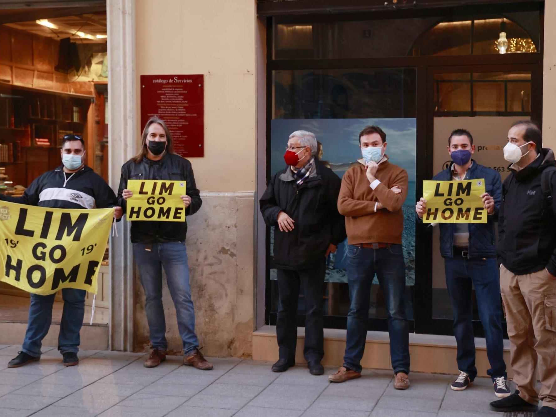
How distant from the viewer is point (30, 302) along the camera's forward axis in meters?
6.97

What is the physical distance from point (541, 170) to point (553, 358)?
1.28 meters

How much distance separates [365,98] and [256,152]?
114cm

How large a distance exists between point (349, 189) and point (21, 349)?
12.0 ft

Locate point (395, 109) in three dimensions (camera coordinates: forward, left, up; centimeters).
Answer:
(694, -109, 92)

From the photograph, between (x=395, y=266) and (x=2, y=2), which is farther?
(x=2, y=2)

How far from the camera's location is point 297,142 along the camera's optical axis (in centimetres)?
640

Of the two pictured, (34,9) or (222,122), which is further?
(34,9)

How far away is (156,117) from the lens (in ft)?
22.3

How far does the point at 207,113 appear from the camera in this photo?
7069 millimetres

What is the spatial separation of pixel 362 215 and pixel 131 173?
213cm

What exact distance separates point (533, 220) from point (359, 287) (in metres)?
1.62

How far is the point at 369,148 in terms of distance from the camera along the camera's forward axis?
6.08m

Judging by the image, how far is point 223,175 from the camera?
7048 mm

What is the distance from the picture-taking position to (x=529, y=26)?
651cm

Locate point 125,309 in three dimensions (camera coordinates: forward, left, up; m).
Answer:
(7.28, 1.47, -0.98)

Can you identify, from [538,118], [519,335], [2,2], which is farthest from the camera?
[2,2]

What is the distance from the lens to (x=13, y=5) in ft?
25.3

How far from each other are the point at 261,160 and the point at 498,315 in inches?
104

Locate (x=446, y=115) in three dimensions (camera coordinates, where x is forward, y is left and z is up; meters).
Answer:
(6.79, -1.52, 0.84)

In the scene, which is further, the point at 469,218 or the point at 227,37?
the point at 227,37

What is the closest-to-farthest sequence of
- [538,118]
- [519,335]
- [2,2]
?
[519,335] < [538,118] < [2,2]

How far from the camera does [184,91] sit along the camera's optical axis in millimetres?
7103
